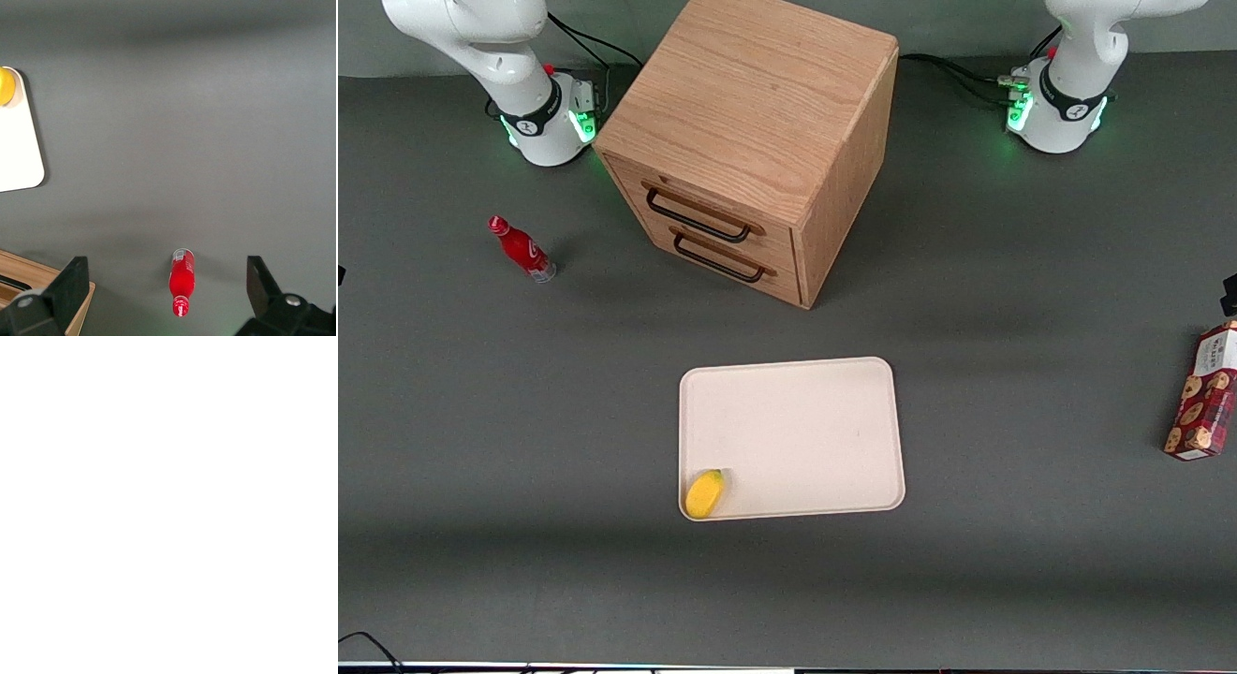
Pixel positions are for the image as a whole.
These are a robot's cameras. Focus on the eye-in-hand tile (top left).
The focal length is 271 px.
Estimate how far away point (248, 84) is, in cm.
58.7
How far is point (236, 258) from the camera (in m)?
0.646
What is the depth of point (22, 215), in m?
0.634
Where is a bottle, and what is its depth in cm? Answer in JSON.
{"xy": [183, 280], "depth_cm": 51.7}
